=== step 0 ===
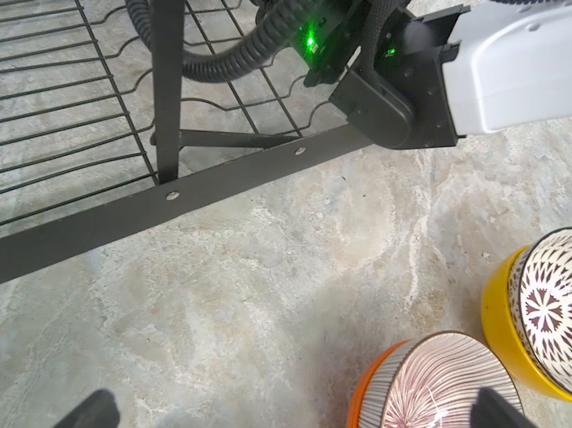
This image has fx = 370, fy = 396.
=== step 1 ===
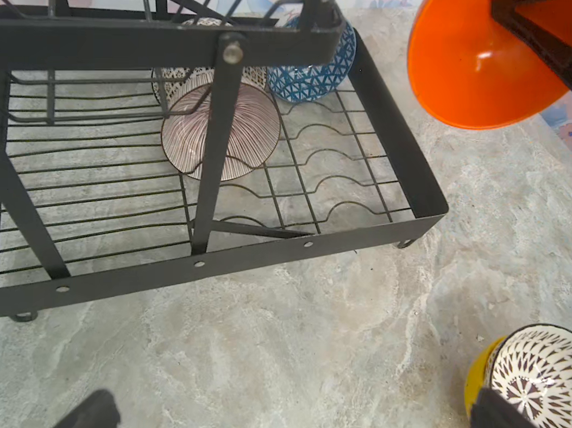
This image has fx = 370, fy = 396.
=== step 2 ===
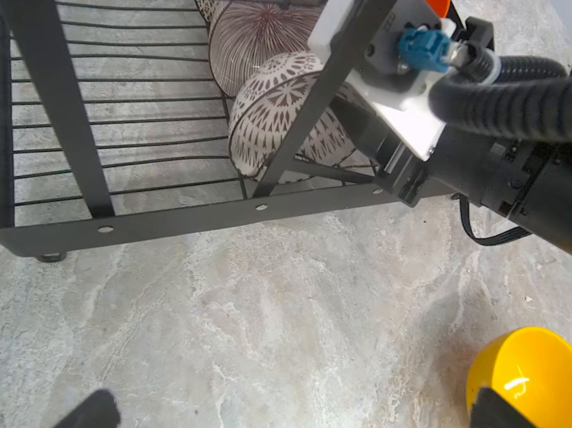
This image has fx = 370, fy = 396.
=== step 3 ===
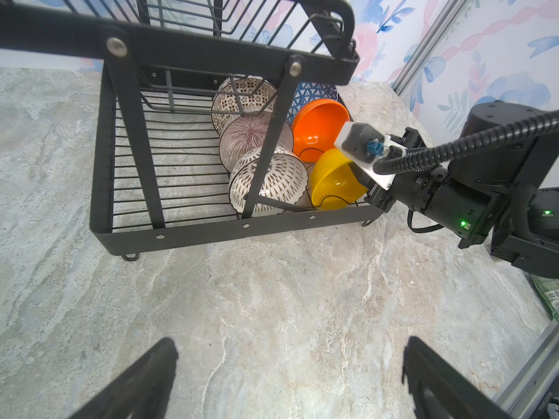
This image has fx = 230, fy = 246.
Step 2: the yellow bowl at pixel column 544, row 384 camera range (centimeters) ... 31
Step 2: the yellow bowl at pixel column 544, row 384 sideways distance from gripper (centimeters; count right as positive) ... 21
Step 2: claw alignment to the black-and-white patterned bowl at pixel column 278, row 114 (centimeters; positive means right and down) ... (-1, -3)
